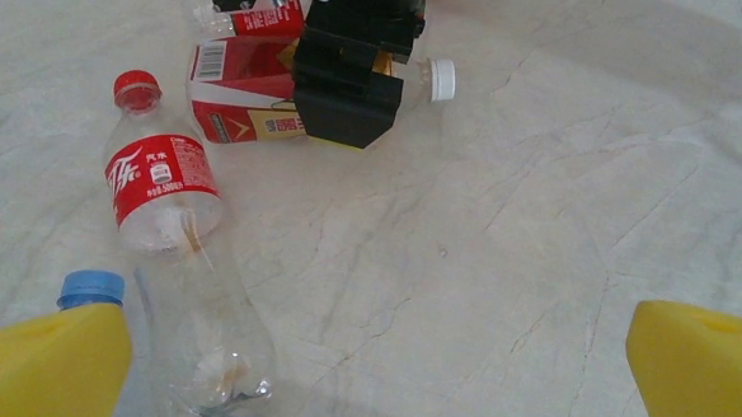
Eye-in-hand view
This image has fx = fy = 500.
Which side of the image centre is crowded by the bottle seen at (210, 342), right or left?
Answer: left
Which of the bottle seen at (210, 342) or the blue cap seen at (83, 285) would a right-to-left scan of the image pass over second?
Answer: the blue cap
